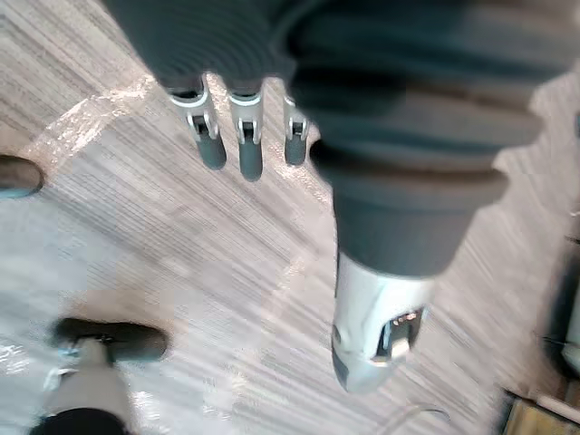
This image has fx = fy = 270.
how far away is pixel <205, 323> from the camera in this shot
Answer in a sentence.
From the lens, pixel <205, 323> is about 579 mm away.
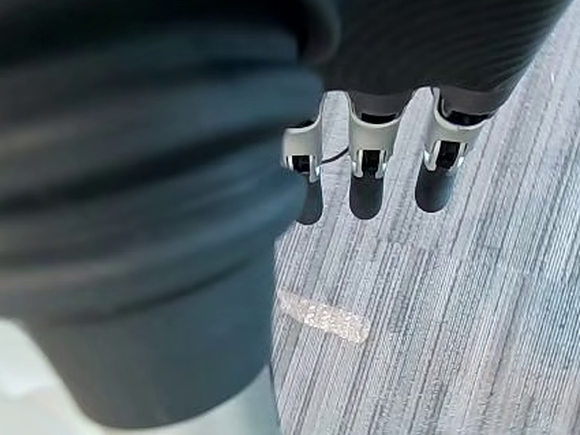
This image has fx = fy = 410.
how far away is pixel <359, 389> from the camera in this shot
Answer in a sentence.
From the lens, pixel <359, 389> is about 557 mm away.
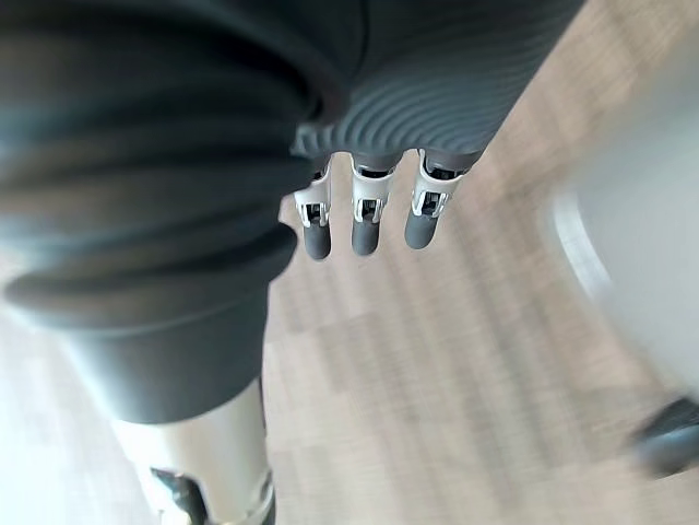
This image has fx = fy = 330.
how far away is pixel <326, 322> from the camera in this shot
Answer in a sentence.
From the lens, pixel <326, 322> is about 729 mm away.
